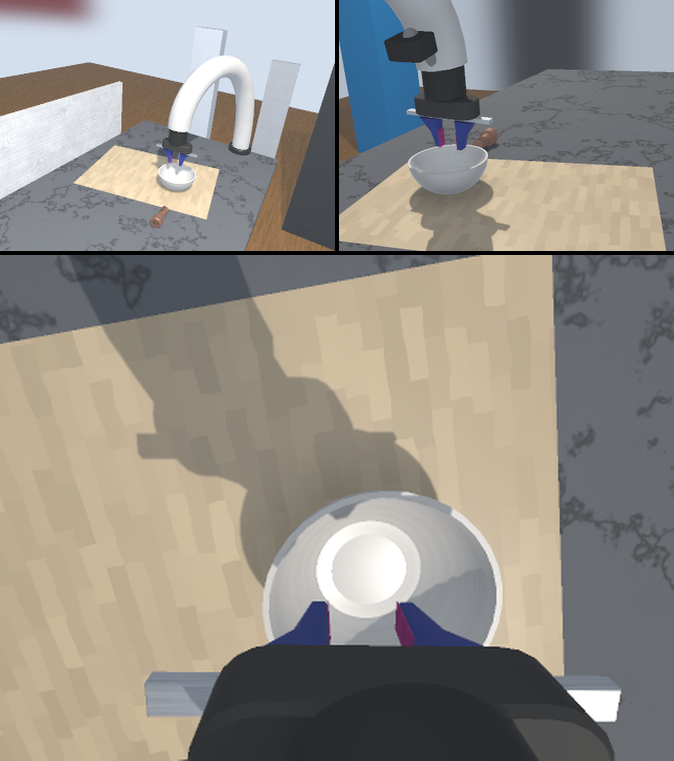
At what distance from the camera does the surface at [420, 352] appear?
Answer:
roughly 19 centimeters
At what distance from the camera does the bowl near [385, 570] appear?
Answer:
roughly 22 centimeters
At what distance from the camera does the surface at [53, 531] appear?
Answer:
roughly 20 centimeters
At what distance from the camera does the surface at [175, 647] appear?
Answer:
roughly 23 centimeters
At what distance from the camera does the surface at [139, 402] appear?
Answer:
roughly 19 centimeters
